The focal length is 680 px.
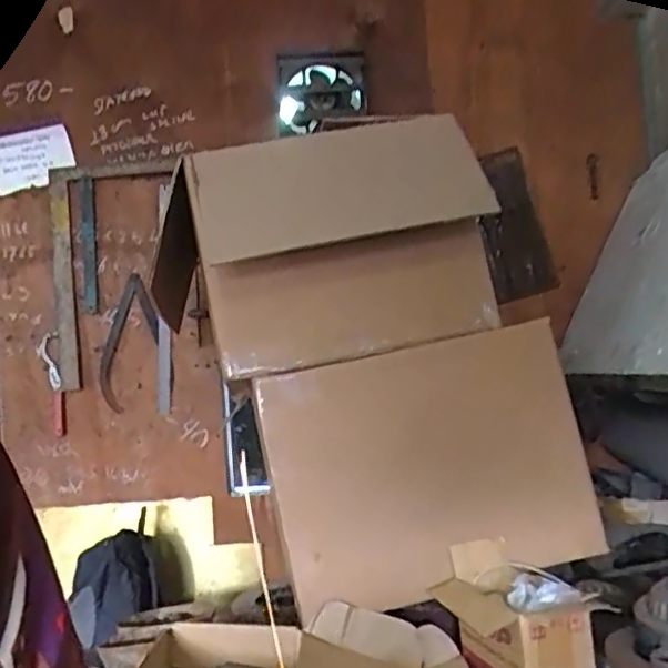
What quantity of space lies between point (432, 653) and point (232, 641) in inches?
12.39

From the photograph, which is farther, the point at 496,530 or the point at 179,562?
the point at 179,562

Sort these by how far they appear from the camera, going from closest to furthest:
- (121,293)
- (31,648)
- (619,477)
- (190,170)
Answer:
(31,648)
(190,170)
(619,477)
(121,293)

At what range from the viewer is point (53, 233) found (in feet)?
5.75

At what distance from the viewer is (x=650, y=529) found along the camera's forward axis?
1.48 metres

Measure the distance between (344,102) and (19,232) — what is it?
35.41 inches

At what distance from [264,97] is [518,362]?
101.8 cm

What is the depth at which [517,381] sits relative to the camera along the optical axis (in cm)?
125.6

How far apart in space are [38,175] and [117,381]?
56.1 centimetres

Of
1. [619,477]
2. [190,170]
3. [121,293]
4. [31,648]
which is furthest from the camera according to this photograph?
[121,293]

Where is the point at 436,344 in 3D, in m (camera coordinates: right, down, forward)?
(0.183, 0.019, 1.220)

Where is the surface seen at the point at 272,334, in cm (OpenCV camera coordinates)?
(-11.2, 0.1, 124.0)

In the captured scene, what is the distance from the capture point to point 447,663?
107.2cm

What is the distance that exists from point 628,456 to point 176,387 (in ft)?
3.85

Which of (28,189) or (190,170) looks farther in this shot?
(28,189)

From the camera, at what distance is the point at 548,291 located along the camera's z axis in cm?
211.2

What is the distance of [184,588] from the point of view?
1776mm

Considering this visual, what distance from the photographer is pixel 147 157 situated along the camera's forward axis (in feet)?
5.72

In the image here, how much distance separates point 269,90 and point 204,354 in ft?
2.34

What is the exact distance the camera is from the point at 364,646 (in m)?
1.07

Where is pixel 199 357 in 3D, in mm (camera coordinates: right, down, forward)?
(-354, 63, 1794)

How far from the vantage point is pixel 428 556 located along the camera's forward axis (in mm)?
1125
